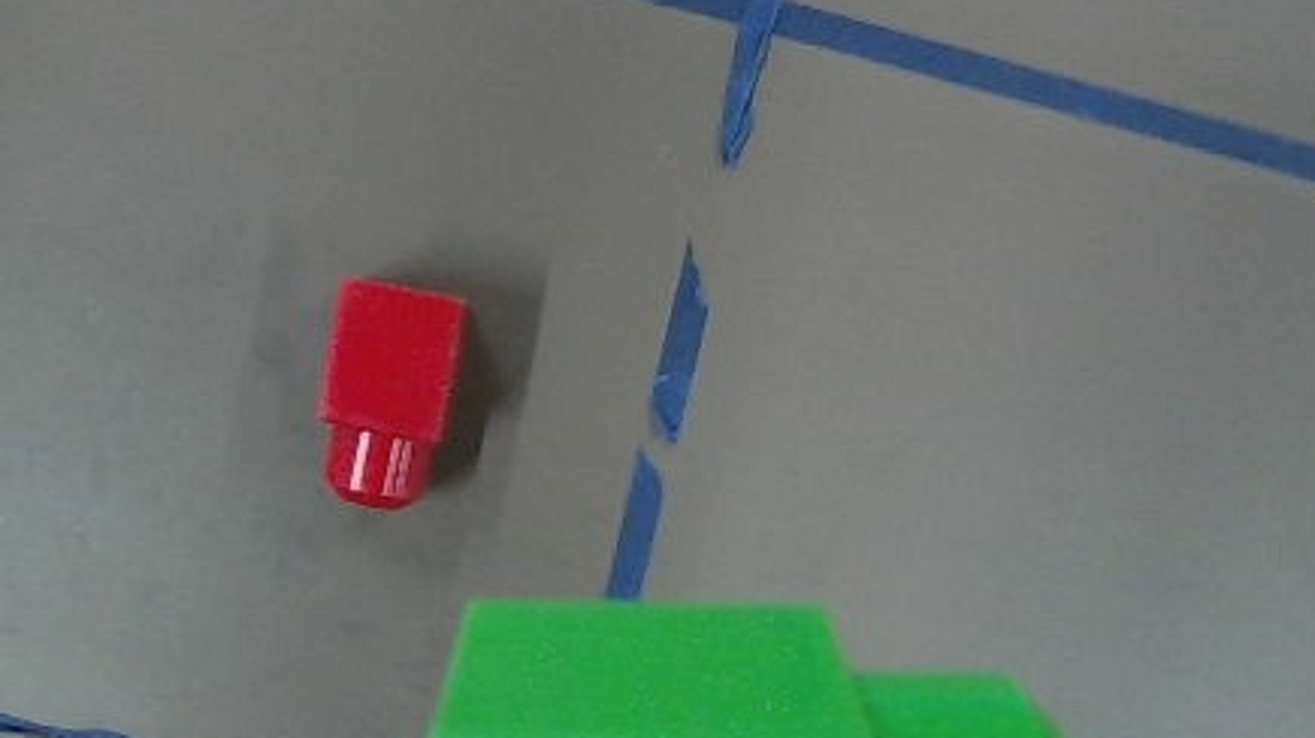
**Question:** Quick question, how long is the red block in cm?
**Answer:** 5.6

**Question:** Planning a pinch grasp on the red block: how wide is it in cm?
**Answer:** 3.1

**Question:** Along the viewing direction, how far away is the red block in cm?
**Answer:** 35.0

